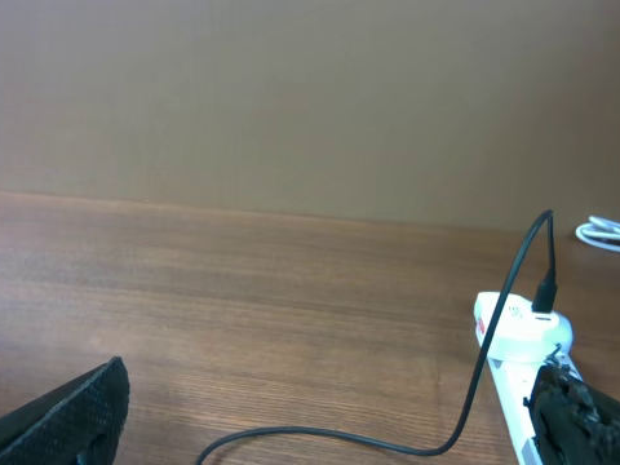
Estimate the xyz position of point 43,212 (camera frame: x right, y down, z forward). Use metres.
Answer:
(-0.391, -0.029, 0.630)

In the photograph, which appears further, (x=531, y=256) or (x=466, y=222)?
(x=466, y=222)

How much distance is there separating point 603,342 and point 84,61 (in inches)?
28.40

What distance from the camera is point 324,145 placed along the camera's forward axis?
0.600 metres

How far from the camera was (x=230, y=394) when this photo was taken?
0.329 m

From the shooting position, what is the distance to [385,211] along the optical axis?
633mm

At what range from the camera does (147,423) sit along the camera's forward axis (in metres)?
0.305

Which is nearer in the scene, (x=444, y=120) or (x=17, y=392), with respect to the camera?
(x=17, y=392)

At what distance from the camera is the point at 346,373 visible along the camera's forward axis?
1.150 ft

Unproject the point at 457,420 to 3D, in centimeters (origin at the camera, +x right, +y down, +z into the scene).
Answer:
(11.2, 14.2, 31.0)

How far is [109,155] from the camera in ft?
2.139

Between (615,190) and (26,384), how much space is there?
72.2 centimetres

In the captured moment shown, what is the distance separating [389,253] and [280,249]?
0.465ft

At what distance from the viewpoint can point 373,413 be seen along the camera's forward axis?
31.4cm

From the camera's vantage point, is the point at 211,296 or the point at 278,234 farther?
the point at 278,234

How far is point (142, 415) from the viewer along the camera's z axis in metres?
0.311

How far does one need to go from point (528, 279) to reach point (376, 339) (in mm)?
232

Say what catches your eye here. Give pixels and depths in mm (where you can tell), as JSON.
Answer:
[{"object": "socket", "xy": [518, 339], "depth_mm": 323}, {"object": "charger cable", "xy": [482, 354]}]
